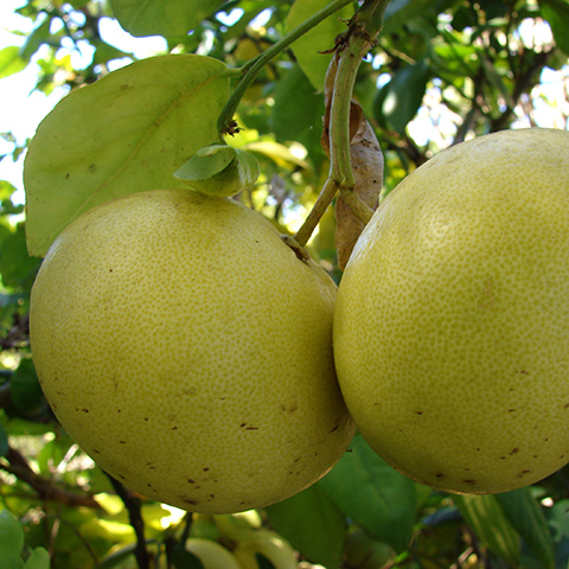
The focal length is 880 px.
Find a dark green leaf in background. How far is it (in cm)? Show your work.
Pixel: (373, 494)
Endpoints: (343, 456), (409, 539)
Apparent span = √((409 − 343)² + (539 − 456)²) = 106 px
Real span ≈ 4.5 cm
Depth = focal length × real span ÷ apparent span = 880 × 4.5 ÷ 106 = 37.4 cm
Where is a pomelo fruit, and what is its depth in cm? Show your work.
Pixel: (191, 351)
Endpoints: (75, 221), (309, 484)
Apparent span = √((309 − 75)² + (484 − 221)²) = 352 px
Real span ≈ 11.6 cm
Depth = focal length × real span ÷ apparent span = 880 × 11.6 ÷ 352 = 29.0 cm
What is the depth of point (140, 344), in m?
0.28
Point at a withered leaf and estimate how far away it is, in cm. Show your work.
Pixel: (360, 168)
Endpoints: (337, 57), (344, 266)
Apparent span = √((344 − 337)² + (266 − 57)²) = 209 px
Real span ≈ 8.1 cm
Depth = focal length × real span ÷ apparent span = 880 × 8.1 ÷ 209 = 34.1 cm
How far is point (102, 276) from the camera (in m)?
0.29
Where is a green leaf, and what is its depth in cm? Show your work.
Pixel: (119, 138)
Endpoints: (26, 206), (223, 64)
Apparent span = √((223 − 26)² + (206 − 64)²) = 243 px
Real span ≈ 9.4 cm
Depth = focal length × real span ÷ apparent span = 880 × 9.4 ÷ 243 = 34.0 cm
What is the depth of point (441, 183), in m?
0.28
